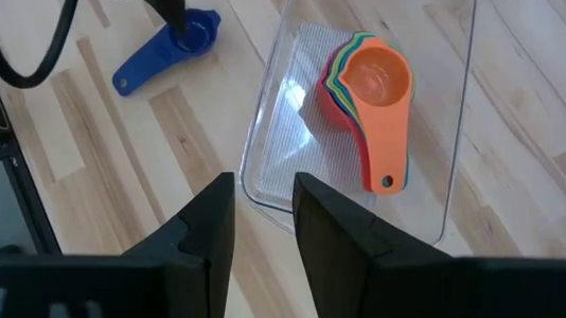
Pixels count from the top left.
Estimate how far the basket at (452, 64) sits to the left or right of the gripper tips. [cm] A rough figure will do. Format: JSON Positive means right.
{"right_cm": 24}

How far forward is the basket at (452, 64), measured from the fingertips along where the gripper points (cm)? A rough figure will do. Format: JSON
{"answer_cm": 29}

